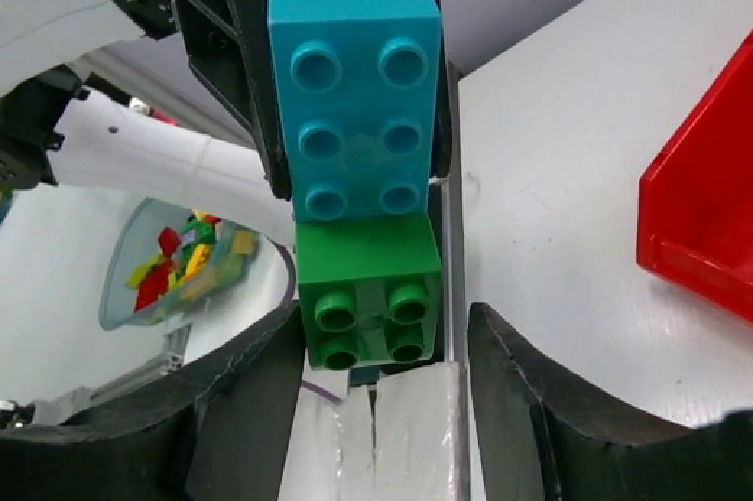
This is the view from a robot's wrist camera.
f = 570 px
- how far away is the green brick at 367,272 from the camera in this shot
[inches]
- I'd estimate 4.8 inches.
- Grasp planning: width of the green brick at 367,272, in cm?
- Probably around 3.1 centimetres.
